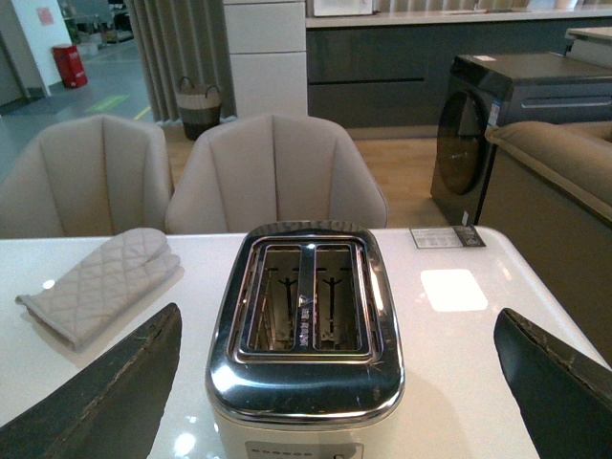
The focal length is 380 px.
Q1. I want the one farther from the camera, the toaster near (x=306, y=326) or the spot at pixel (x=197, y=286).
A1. That would be the spot at pixel (x=197, y=286).

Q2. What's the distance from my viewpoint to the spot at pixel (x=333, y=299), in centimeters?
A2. Looks like 45.1 cm.

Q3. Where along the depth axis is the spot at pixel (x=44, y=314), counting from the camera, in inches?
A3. It's roughly 21.2 in from the lens.

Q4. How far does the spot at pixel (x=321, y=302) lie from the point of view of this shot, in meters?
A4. The camera is 0.452 m from the spot at pixel (x=321, y=302).

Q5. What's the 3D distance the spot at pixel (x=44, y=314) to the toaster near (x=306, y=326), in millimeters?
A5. Approximately 439 mm.

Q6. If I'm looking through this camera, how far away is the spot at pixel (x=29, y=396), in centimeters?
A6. 46.9 cm or so.

